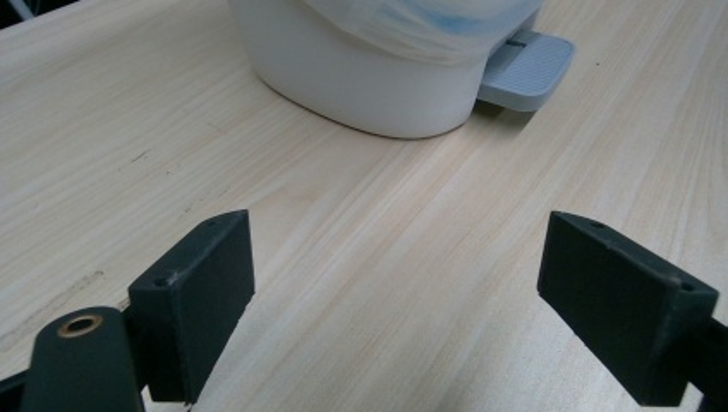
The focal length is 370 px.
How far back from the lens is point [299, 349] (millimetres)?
Approx. 150 millimetres.

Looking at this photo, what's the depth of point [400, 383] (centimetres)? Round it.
Approx. 14 centimetres.

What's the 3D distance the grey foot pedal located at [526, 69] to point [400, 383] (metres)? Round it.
Approx. 0.18 metres.

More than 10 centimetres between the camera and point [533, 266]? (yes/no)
Yes.

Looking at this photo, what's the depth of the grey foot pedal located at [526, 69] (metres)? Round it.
Approx. 0.21 metres.

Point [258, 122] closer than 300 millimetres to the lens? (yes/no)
Yes.

